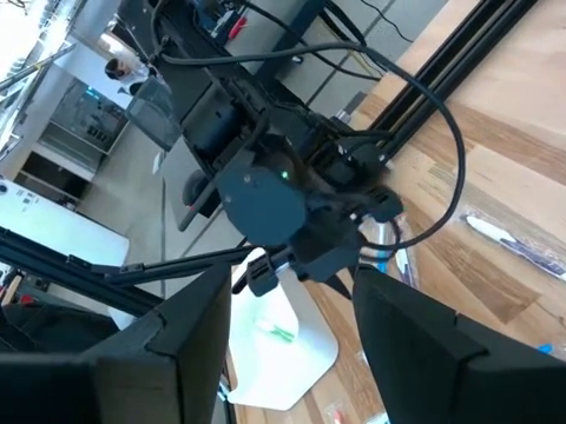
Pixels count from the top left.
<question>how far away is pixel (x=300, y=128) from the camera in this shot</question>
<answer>approximately 51.2 cm</answer>
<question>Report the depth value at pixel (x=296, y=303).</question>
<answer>approximately 49.2 cm</answer>
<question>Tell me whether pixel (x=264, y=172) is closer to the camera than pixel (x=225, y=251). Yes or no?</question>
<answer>yes</answer>
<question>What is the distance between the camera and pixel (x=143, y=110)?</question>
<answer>approximately 296.8 cm</answer>
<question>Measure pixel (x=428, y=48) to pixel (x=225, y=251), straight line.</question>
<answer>approximately 46.8 cm</answer>
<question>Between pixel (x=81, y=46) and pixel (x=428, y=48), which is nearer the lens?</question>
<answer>pixel (x=428, y=48)</answer>
